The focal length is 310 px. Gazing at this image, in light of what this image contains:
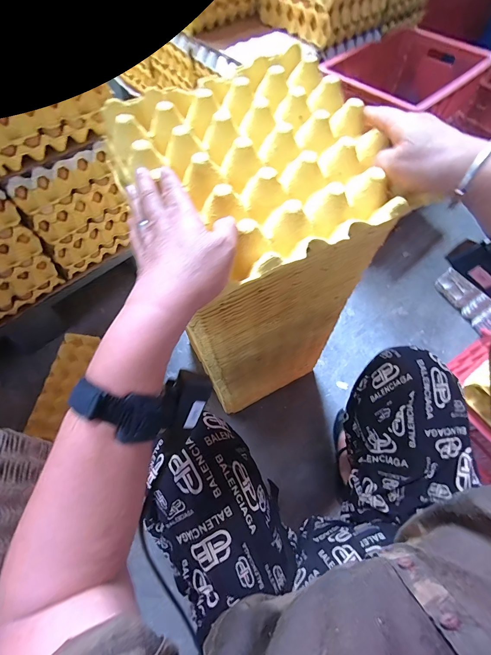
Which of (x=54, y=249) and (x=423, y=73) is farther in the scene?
(x=423, y=73)

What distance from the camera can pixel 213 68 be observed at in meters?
0.972

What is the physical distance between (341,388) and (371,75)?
1.198 meters

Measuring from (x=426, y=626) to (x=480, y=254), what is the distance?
31.2cm

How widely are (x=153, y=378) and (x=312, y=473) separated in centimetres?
75.5

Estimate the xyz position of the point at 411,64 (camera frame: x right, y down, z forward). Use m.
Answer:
(0.604, -0.956, 1.110)

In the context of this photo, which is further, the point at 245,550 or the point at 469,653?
the point at 245,550

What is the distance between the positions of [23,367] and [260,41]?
4.107ft

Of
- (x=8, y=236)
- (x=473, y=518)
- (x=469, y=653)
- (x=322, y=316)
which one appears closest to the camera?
(x=469, y=653)

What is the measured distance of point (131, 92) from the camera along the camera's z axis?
4.792 ft

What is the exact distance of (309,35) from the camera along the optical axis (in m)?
1.014

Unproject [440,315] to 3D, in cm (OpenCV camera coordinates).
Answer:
(69.8, -4.4, 109.5)

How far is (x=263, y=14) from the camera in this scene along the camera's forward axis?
42.94 inches

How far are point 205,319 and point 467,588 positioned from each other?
308 mm

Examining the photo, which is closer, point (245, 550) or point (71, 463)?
point (71, 463)

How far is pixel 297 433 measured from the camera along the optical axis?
2.873 feet

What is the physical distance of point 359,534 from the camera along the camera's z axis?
41.0 cm

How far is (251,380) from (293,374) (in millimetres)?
206

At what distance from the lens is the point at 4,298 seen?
779mm

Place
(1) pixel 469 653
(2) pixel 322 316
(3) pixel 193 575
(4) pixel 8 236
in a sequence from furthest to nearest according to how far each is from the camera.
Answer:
(4) pixel 8 236, (2) pixel 322 316, (3) pixel 193 575, (1) pixel 469 653

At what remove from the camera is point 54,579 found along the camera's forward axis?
189mm

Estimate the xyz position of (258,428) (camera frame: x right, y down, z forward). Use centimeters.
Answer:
(3.7, 28.9, 87.8)

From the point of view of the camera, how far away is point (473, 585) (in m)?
0.204
